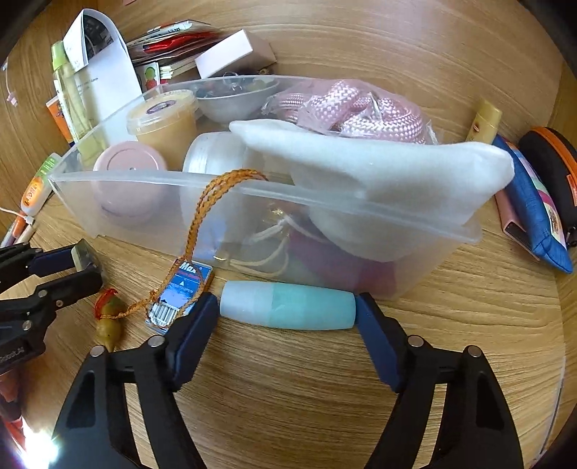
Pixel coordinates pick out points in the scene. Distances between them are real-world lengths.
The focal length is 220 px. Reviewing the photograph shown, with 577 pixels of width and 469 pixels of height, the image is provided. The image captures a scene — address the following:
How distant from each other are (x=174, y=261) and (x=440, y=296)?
182 millimetres

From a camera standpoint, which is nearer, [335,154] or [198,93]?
[335,154]

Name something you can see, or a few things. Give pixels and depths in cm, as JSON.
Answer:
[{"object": "bench", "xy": [324, 397], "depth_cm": 9.1}, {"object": "mint tube", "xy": [287, 305], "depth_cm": 10.6}]

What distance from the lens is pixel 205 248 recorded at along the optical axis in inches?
4.55

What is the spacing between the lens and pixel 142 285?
4.98 inches

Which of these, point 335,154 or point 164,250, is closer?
point 335,154

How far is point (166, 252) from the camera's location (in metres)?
0.136

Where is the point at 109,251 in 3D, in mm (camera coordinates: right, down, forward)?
(-145, 10, 142)

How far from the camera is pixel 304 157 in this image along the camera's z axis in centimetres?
6.8

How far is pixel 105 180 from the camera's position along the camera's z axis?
3.08 inches

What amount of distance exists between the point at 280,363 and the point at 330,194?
87 millimetres

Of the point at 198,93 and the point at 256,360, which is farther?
the point at 198,93

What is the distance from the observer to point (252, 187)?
0.225 feet

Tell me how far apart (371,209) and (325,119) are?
0.152 ft

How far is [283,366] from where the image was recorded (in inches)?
4.00

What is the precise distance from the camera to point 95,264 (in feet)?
0.381

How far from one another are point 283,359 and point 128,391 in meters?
0.098

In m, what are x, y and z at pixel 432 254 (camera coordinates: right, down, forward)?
(0.059, 0.006, 0.075)
